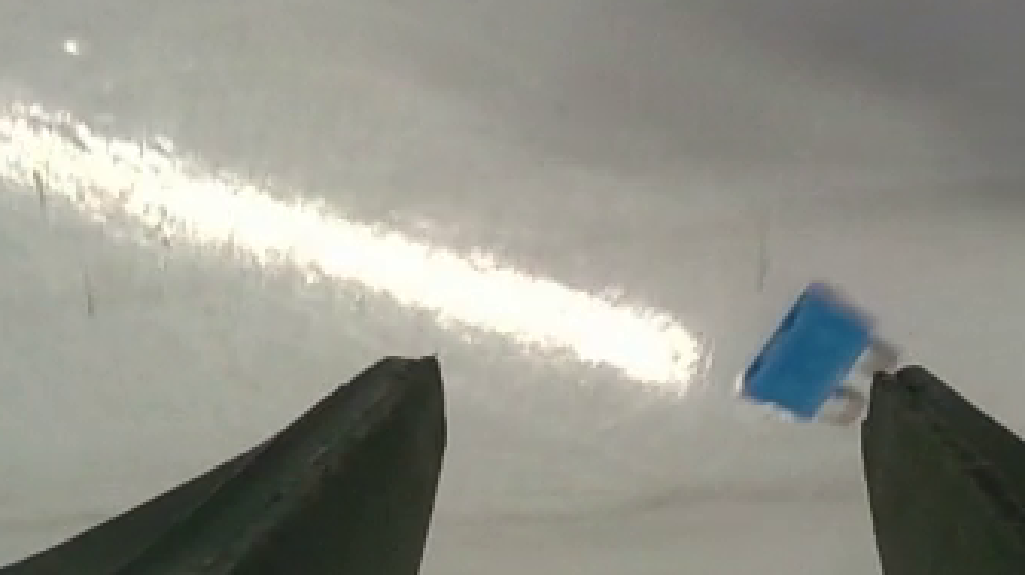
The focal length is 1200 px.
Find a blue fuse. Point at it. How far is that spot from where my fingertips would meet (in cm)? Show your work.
Where the fingertips would meet: pixel (629, 387), depth ≈ 14.9 cm
Blue fuse: pixel (819, 363), depth ≈ 18.6 cm
Ahead = object depth - fingertip depth = 18.6 - 14.9 = 3.7 cm
Right of the fingertips ≈ 2.8 cm
Down from the fingertips ≈ 0.1 cm
Straight-line distance = √(ahead² + right² + down²) = √(3.7² + 2.8² + 0.1²) = 4.6 cm
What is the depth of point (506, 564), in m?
0.21
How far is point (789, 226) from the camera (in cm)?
17.7
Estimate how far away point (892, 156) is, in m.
0.17
